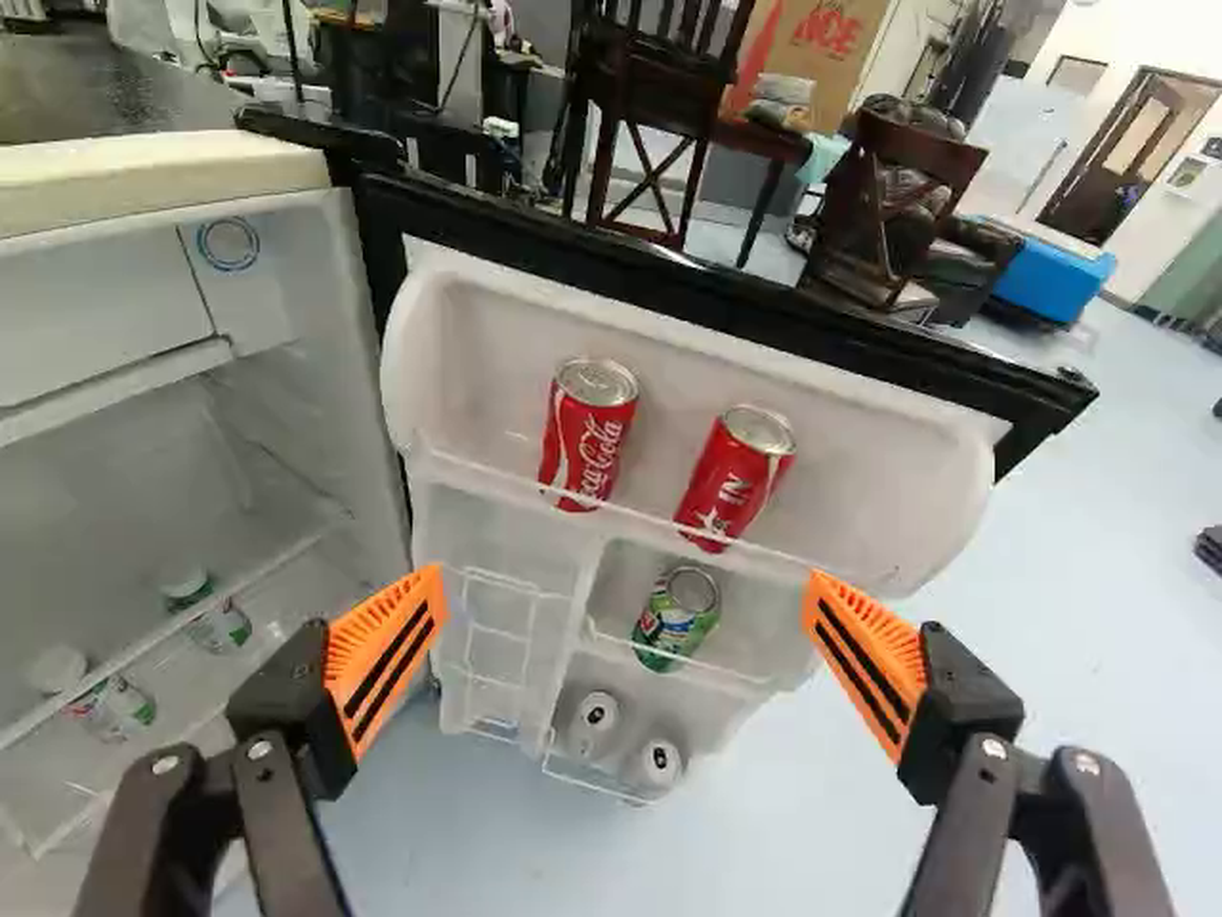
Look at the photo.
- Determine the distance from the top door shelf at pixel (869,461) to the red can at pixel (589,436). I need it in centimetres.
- 20.6 cm.
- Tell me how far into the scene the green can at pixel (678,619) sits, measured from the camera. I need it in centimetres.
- 41.0 cm.
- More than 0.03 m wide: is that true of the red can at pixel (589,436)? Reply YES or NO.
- YES.
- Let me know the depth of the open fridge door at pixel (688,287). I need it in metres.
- 0.279 m.
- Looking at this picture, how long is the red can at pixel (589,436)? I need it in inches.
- 4.3 in.
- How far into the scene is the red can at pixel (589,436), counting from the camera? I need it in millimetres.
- 291 mm.
